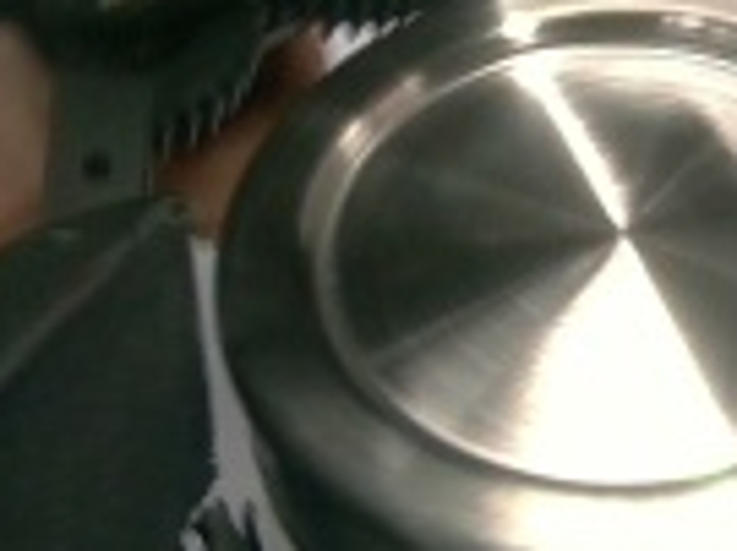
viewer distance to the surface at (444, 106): 12.0 cm
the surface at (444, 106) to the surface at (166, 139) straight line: 3.7 cm
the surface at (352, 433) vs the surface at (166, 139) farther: the surface at (166, 139)
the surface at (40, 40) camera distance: 14.3 cm
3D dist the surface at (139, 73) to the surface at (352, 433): 5.7 cm
